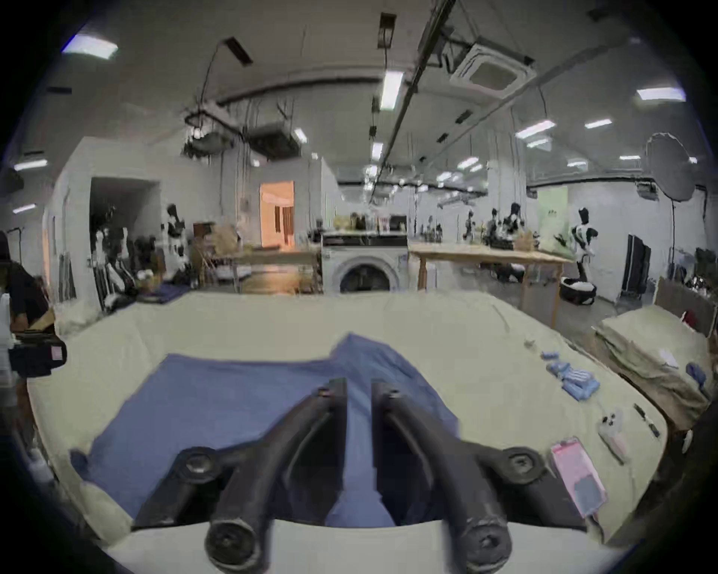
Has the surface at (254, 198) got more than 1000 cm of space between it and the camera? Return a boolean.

False

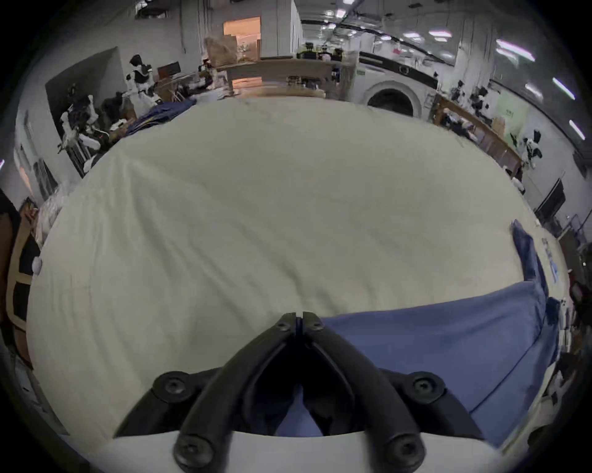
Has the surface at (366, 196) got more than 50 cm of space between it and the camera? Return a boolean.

False

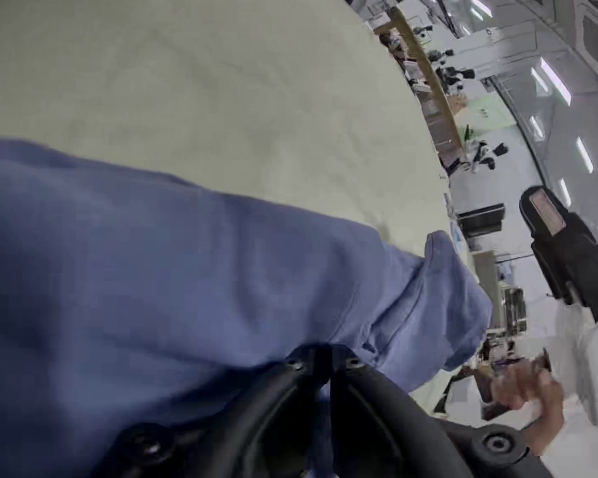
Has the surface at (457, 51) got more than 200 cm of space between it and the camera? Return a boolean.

True

